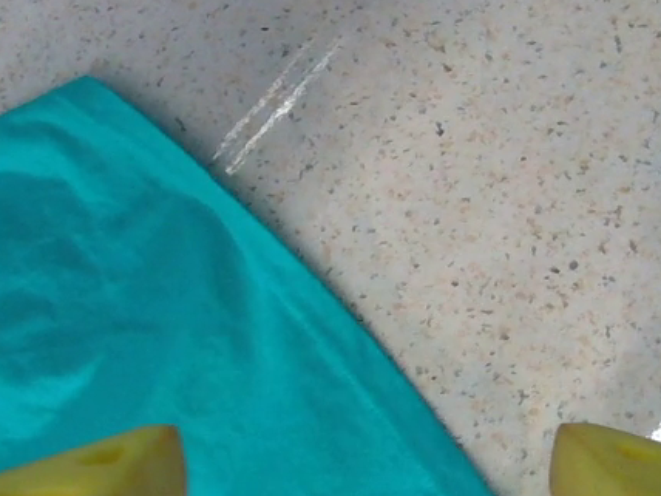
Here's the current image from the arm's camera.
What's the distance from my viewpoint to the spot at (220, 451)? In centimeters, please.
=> 26.2
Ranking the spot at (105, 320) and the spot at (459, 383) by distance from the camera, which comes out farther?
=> spot at (105, 320)
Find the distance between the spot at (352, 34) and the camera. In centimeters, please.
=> 26.0
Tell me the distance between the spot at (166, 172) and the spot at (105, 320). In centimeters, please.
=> 7.3
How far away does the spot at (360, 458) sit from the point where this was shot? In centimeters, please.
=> 24.6
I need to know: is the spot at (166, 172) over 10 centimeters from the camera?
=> Yes.
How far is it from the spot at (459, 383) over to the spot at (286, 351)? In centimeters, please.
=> 7.3
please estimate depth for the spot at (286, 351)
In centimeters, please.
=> 25.7
